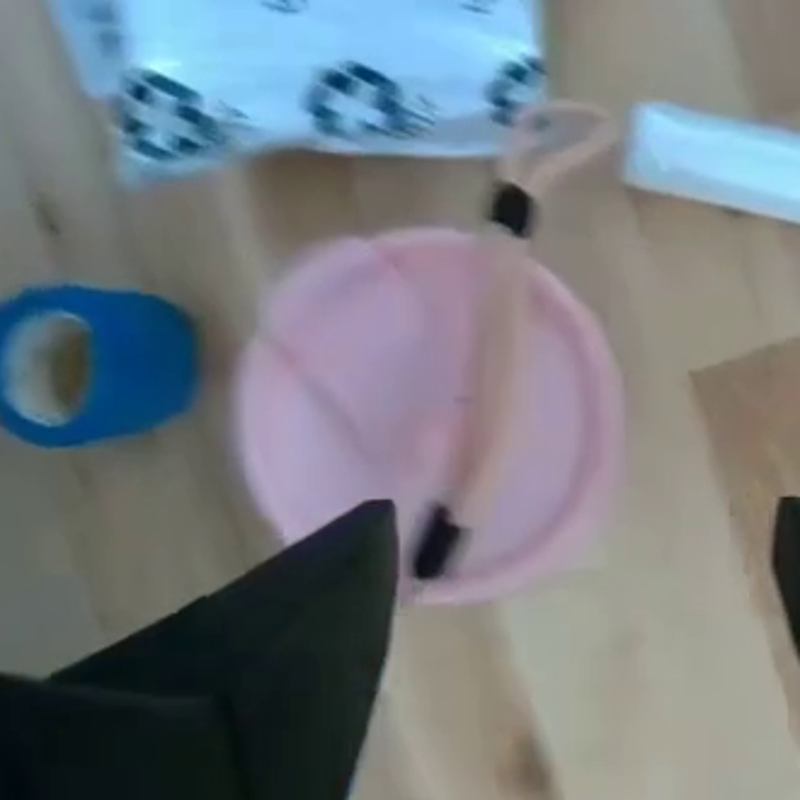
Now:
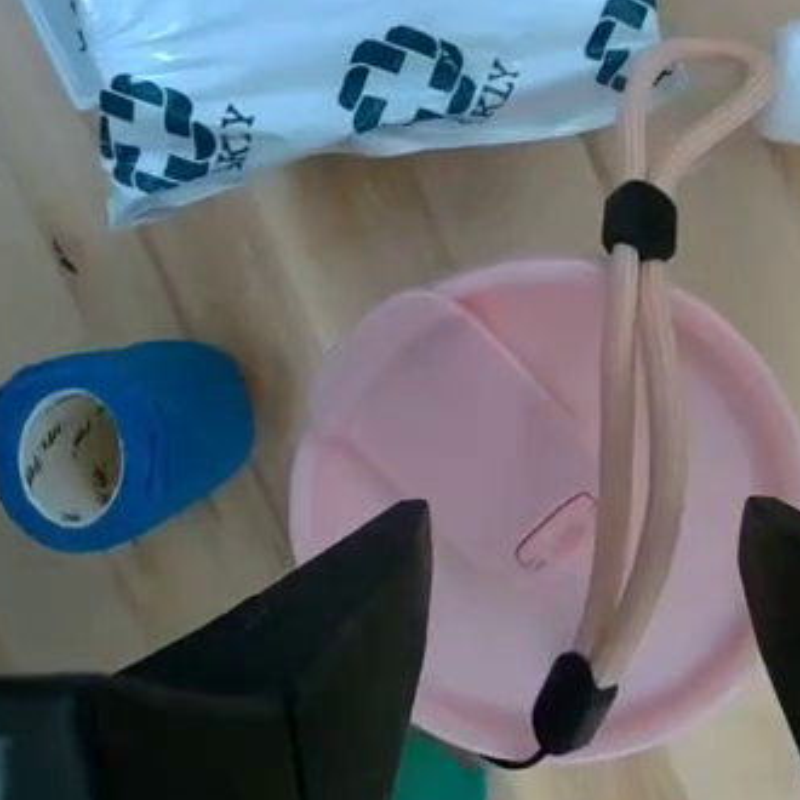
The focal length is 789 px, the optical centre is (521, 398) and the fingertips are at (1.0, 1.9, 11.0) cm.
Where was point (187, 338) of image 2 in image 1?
[150, 293]
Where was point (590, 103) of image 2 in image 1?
[489, 134]
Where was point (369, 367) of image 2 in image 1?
[309, 291]
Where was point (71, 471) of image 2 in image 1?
[47, 382]
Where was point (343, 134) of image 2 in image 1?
[305, 133]
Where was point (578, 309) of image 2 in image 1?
[465, 266]
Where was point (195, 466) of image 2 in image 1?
[145, 397]
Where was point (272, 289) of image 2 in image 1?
[223, 261]
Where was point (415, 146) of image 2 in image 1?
[359, 149]
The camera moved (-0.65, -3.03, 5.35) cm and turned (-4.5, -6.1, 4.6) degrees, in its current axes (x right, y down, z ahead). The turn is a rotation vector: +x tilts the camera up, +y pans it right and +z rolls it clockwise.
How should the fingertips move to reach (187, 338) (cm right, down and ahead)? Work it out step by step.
In image 1: (150, 293)
Lens distortion: small
With the camera's turn undone = (150, 293) rotated by (4.5, 6.1, -4.6) degrees = (235, 261)
Disparity in y = 261 - 338 = -77 px
Pixels from centre = 261 - 398 = -137 px
Depth = (focal length · move down - pixels from centre · move ahead) / disparity = (789 · (-3.03) - (-137) · 5.35) / (-77) = (-2390.67 - (-732.95)) / (-77) = -1657.72 / (-77) = 21.5 cm
Right of the camera = (x - centre x) · depth / focal length = (187 - 521) · 21.5 / 789 = -9.1 cm
Down from the camera = (y - centre y) · depth / focal length = (338 - 398) · 21.5 / 789 = -1.6 cm
Offset = (right, down, depth) - fingertips = (-9.1, -1.6, 21.5) - (1.0, 1.9, 11.0) = (-10.1, -3.5, 10.5) cm
If I closed now, would that point be between the fingertips? no
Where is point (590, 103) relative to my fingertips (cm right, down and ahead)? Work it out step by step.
In image 1: (489, 134)
Lens distortion: small
With the camera's turn undone = (489, 134) rotated by (4.5, 6.1, -4.6) degrees = (549, 63)
Disparity in x = 549 - 590 = -41 px
Pixels from centre = 549 - 521 = 28 px
Depth = (focal length · move right - pixels from centre · move ahead) / disparity = (789 · (-0.65) - 28 · 5.35) / (-41) = (-512.85 - 149.8) / (-41) = -662.65 / (-41) = 16.2 cm
Right of the camera = (x - centre x) · depth / focal length = (590 - 521) · 16.2 / 789 = 1.4 cm
Down from the camera = (y - centre y) · depth / focal length = (103 - 398) · 16.2 / 789 = -6.1 cm
Offset = (right, down, depth) - fingertips = (1.4, -6.1, 16.2) - (1.0, 1.9, 11.0) = (0.4, -8.0, 5.2) cm
If I closed now, would that point be between the fingertips? no
